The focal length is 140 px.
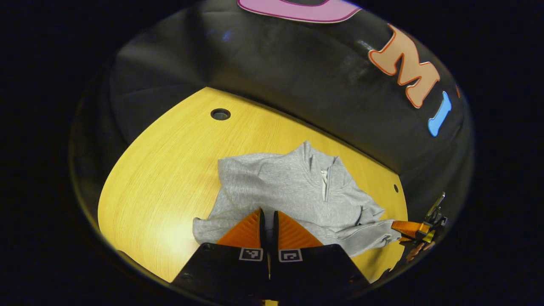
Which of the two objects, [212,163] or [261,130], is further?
[261,130]

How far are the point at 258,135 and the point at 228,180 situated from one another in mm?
168

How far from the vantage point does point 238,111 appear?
369 millimetres

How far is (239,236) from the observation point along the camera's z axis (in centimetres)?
8.4

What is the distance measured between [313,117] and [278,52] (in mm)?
233

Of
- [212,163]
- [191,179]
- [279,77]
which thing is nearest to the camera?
[191,179]

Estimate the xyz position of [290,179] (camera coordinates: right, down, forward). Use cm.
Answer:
(3.8, 5.6, 26.6)

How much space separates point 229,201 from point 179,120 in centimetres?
25.5

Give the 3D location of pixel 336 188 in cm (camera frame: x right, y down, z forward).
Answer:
(15.3, 9.0, 28.7)

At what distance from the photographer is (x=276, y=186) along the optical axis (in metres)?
0.25

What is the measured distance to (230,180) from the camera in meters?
0.21

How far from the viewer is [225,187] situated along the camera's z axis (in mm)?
198

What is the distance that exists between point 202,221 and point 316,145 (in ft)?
1.19

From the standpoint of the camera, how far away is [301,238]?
0.272 ft

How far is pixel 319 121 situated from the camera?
15.17 inches

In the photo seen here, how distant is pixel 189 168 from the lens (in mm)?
215

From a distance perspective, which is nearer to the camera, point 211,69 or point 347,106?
point 211,69

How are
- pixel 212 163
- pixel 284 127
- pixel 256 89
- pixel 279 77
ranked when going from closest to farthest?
pixel 212 163
pixel 279 77
pixel 256 89
pixel 284 127

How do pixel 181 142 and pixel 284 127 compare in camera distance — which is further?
pixel 284 127

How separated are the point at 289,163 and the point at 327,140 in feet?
0.74

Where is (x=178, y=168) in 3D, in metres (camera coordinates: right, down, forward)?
(-0.171, 0.028, 0.206)

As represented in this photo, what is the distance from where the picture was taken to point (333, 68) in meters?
0.23

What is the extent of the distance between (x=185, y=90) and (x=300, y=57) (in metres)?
0.36
